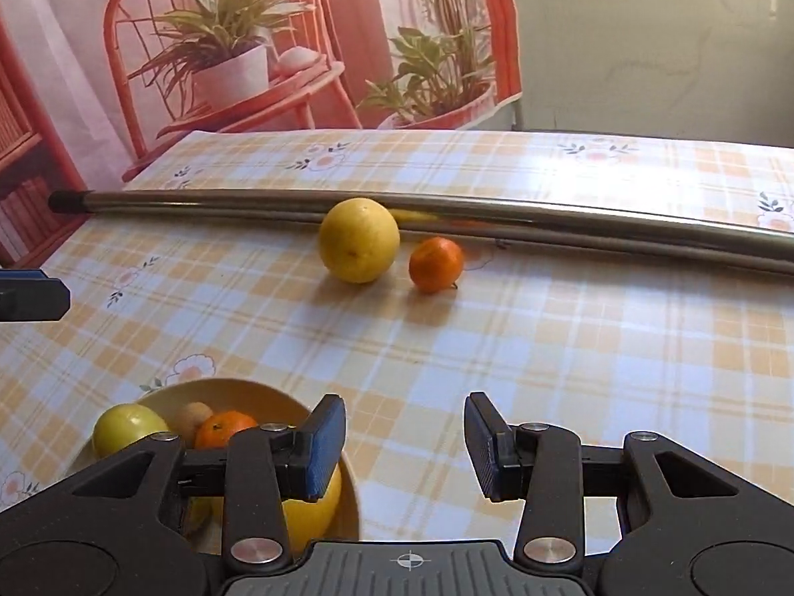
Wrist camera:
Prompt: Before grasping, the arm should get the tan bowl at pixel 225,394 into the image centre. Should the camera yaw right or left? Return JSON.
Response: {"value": "left"}

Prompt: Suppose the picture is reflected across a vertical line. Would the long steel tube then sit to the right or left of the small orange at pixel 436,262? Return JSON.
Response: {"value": "left"}

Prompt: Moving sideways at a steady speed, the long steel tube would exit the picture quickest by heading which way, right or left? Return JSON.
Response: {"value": "right"}

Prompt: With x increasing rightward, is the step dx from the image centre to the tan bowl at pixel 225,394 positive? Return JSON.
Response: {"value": "no"}

